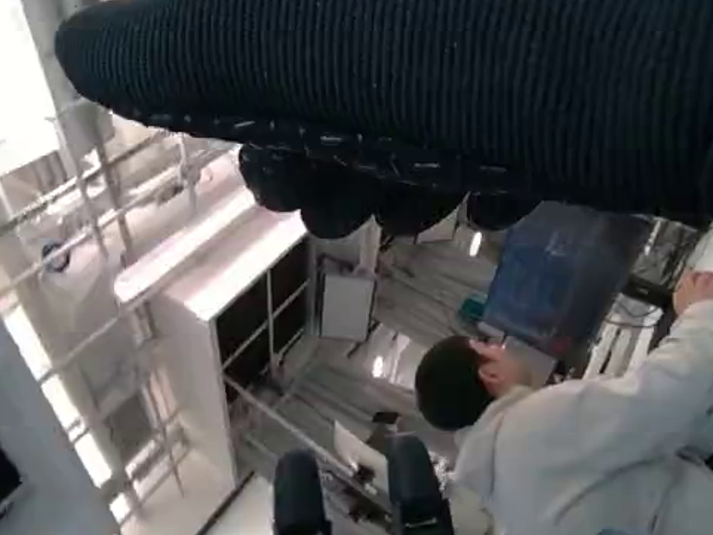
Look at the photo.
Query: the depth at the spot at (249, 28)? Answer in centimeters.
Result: 7.5
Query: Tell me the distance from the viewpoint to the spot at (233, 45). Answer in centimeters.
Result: 7.6
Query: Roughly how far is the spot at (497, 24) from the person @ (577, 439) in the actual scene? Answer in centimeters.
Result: 93.6
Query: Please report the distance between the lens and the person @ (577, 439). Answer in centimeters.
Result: 89.7
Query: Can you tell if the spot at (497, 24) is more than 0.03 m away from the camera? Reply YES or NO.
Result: YES
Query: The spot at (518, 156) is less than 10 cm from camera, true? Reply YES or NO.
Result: YES
